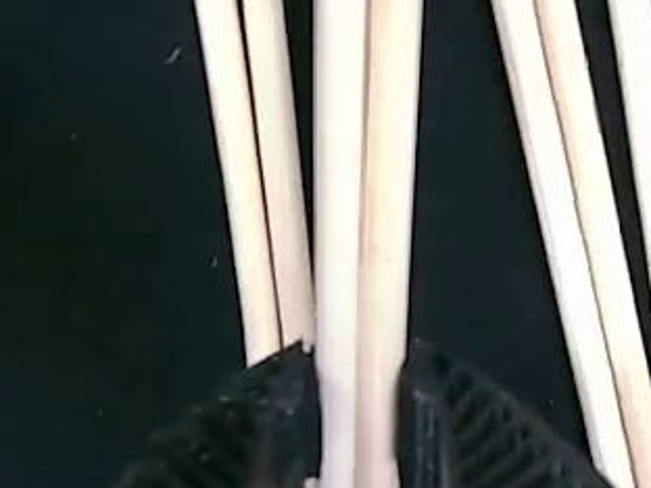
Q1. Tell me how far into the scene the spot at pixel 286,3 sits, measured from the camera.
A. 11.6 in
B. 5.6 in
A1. B.

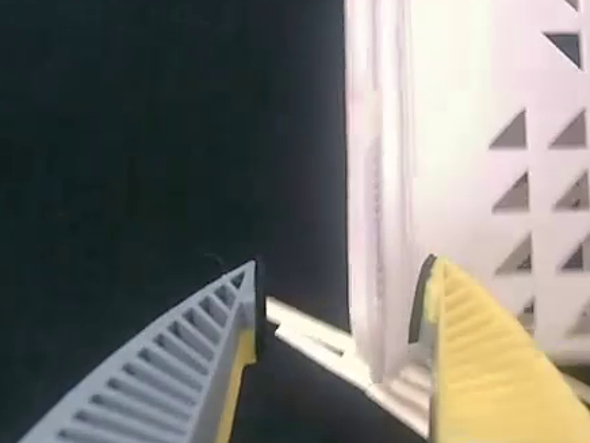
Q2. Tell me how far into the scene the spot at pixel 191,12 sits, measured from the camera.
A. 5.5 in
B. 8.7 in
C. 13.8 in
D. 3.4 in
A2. B.

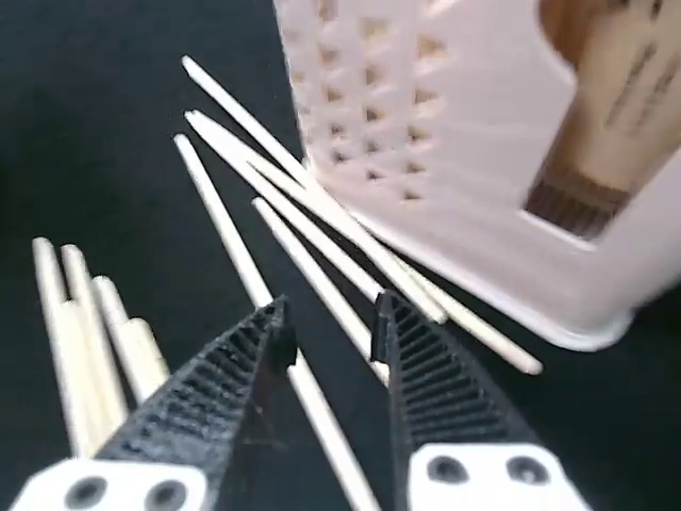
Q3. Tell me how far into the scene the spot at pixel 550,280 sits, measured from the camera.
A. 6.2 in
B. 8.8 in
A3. A.

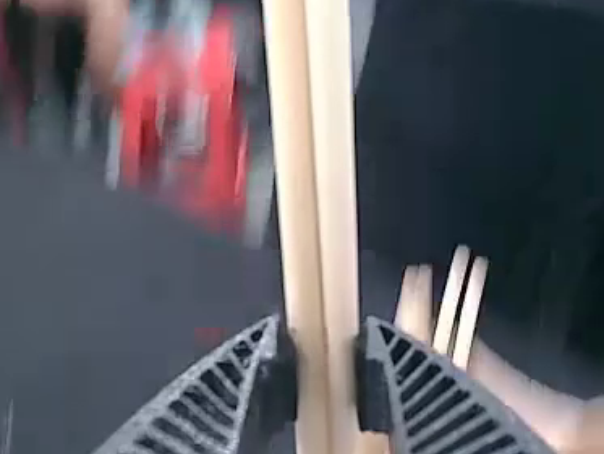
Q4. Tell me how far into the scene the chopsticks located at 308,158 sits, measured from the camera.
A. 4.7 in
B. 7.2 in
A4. A.

